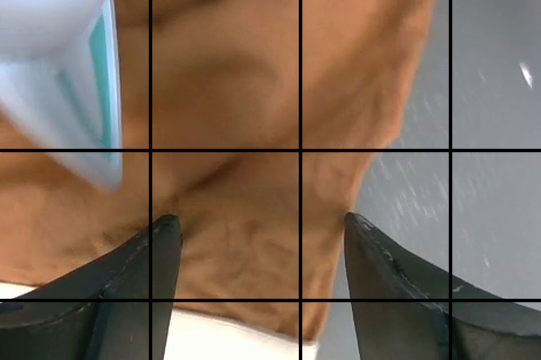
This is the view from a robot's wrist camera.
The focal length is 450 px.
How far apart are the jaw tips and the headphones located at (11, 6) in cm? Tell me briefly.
Roughly 9.6 centimetres.

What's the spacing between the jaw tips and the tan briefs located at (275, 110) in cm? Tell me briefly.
The tan briefs located at (275, 110) is 3.8 centimetres away.

